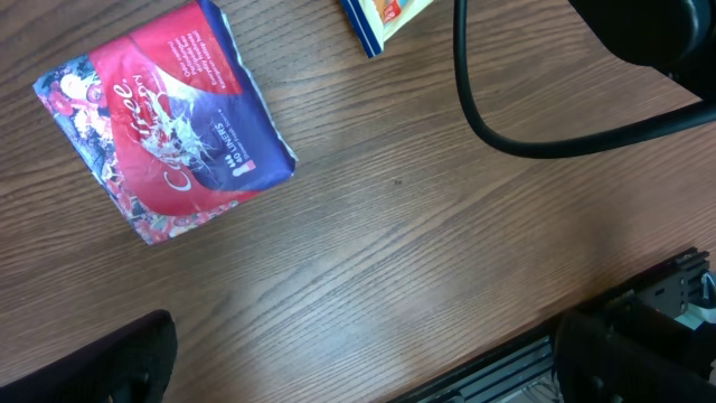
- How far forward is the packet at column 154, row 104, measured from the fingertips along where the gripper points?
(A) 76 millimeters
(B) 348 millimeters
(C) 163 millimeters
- C
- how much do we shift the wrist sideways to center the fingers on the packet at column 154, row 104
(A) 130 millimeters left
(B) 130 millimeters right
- A
